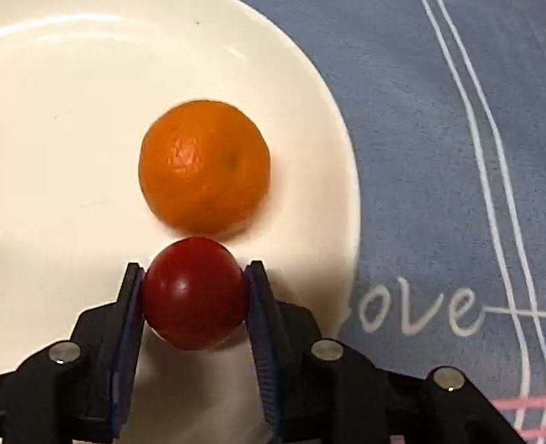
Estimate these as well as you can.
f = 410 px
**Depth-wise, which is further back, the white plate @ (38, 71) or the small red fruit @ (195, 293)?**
Between the white plate @ (38, 71) and the small red fruit @ (195, 293), the object deeper in the scene is the white plate.

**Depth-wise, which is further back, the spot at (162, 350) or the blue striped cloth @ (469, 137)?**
Between the spot at (162, 350) and the blue striped cloth @ (469, 137), the object deeper in the scene is the blue striped cloth @ (469, 137).

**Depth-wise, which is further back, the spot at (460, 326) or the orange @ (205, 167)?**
Between the spot at (460, 326) and the orange @ (205, 167), the object deeper in the scene is the spot at (460, 326).

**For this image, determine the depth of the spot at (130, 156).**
Looking through the camera, the spot at (130, 156) is about 15.5 cm away.

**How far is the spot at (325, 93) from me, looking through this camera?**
The depth of the spot at (325, 93) is 14.5 cm.

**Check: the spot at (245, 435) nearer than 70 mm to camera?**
no

